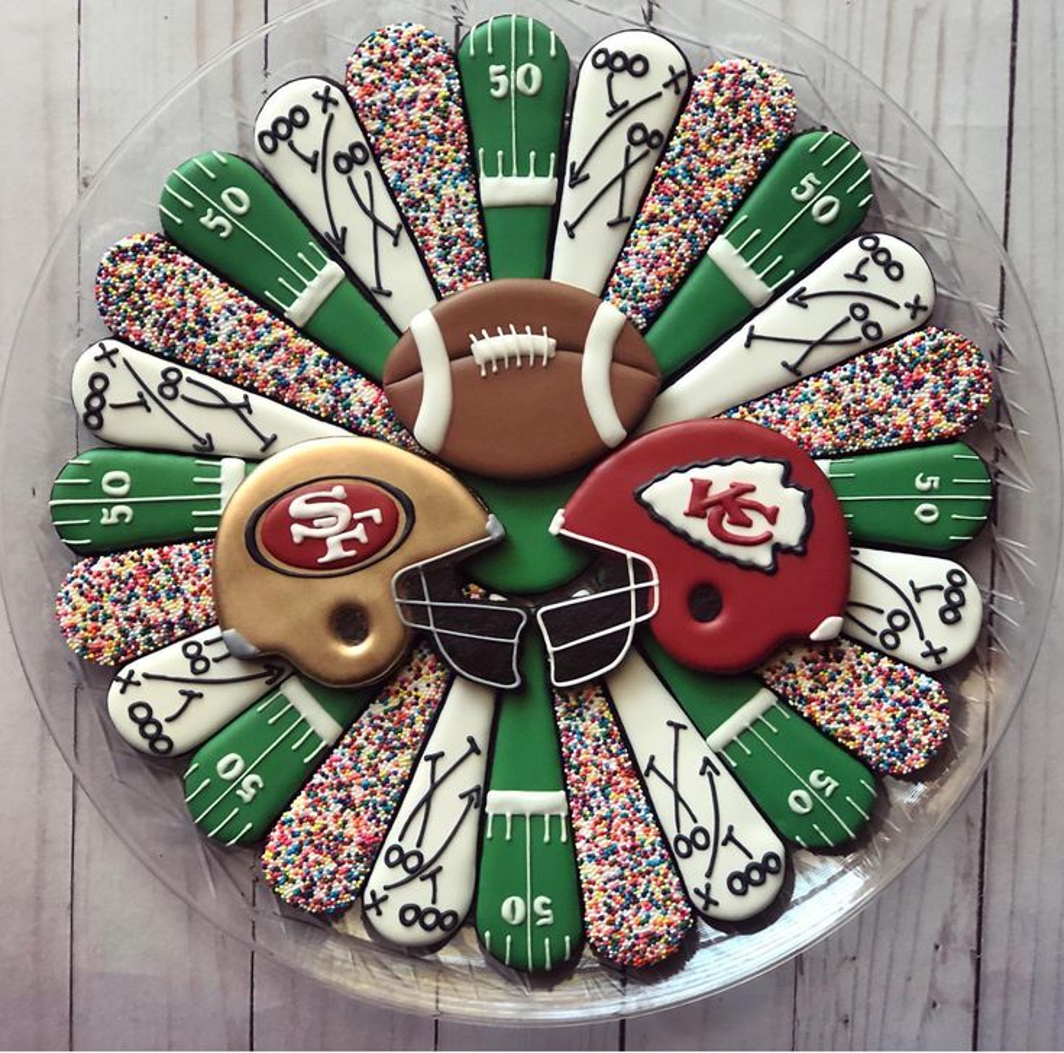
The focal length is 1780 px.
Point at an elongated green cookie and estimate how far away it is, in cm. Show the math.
Pixel: (529, 835)
Endpoints: (529, 640), (529, 971)
Size in pixels = 971 - 640 = 331 px
Actual size ≈ 12.3 cm
Depth = focal length × actual size / size in pixels = 1780 × 12.3 / 331 = 66.1 cm
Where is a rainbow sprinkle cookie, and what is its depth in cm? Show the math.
Pixel: (229, 336)
Endpoints: (102, 264), (411, 441)
Size in pixels = √((411 - 102)² + (441 - 264)²) = 356 px
Actual size ≈ 13.3 cm
Depth = focal length × actual size / size in pixels = 1780 × 13.3 / 356 = 66.5 cm
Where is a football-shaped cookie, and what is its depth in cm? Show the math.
Pixel: (520, 377)
Endpoints: (384, 383), (659, 374)
Size in pixels = √((659 - 384)² + (383 - 374)²) = 275 px
Actual size ≈ 10.0 cm
Depth = focal length × actual size / size in pixels = 1780 × 10.0 / 275 = 64.7 cm
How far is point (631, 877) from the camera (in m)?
0.66
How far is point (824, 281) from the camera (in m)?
0.66
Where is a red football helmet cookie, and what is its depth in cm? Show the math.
Pixel: (717, 542)
Endpoints: (578, 490), (847, 591)
Size in pixels = √((847 - 578)² + (591 - 490)²) = 287 px
Actual size ≈ 10.5 cm
Depth = focal length × actual size / size in pixels = 1780 × 10.5 / 287 = 65.1 cm
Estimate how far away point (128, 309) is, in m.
0.66
